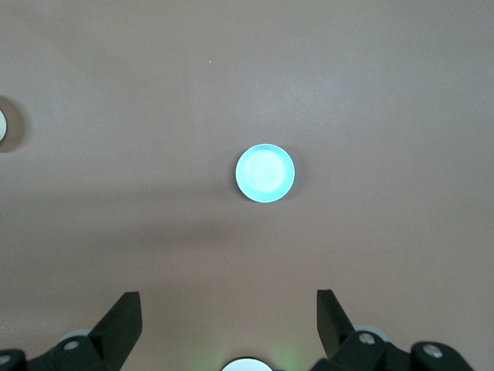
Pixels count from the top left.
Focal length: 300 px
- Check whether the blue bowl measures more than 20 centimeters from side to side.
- no
